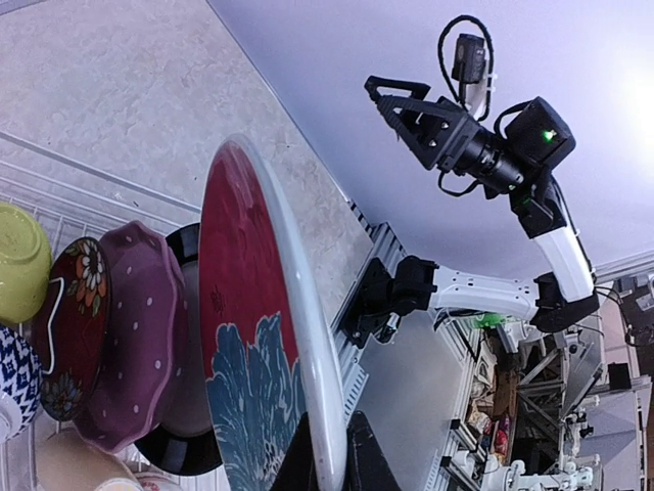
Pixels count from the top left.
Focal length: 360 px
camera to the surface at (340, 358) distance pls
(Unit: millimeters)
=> The distance from the camera to the surface at (340, 358) is 604 mm.
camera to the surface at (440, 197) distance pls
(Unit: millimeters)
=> The distance from the camera to the surface at (440, 197) is 753 mm.
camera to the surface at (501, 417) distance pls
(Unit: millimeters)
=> The distance from the camera to the surface at (501, 417) is 2669 mm.
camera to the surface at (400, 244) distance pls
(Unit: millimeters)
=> The distance from the camera to the surface at (400, 244) is 870 mm.
